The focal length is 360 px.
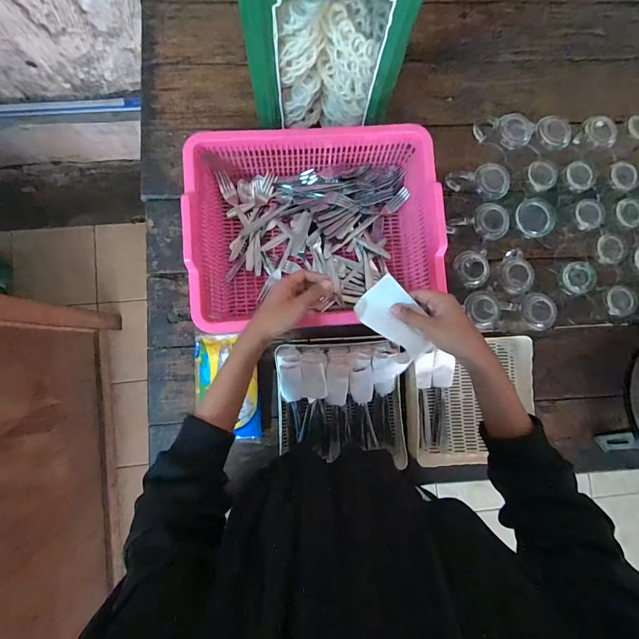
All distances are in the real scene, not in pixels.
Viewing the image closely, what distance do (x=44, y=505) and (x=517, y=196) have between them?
1242mm

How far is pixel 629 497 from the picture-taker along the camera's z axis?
1.339 meters

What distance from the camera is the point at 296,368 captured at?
1.882 feet

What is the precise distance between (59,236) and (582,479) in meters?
2.128

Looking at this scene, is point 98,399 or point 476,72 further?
point 98,399

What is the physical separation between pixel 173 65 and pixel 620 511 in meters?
1.987

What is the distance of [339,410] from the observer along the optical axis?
612mm

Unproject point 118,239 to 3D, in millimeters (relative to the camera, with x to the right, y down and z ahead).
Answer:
(-760, -304, 1349)

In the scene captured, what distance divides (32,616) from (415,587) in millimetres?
876

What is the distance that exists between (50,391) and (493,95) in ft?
3.990

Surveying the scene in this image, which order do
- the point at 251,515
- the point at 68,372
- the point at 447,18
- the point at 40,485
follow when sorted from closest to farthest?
the point at 251,515 → the point at 447,18 → the point at 40,485 → the point at 68,372

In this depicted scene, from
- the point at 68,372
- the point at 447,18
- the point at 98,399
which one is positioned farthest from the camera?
the point at 98,399

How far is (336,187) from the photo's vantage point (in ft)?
2.062

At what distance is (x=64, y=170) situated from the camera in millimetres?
1325

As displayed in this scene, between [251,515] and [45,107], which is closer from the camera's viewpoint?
[251,515]

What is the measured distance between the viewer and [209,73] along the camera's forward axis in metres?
0.688

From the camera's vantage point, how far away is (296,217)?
2.082 ft

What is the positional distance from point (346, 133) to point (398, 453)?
21.79 inches

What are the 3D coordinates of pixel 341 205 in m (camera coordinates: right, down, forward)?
(0.039, -0.199, 0.624)

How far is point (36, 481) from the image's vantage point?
836mm

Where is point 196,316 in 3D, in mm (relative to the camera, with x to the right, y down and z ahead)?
(-181, -4, 526)

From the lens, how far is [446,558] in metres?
0.427
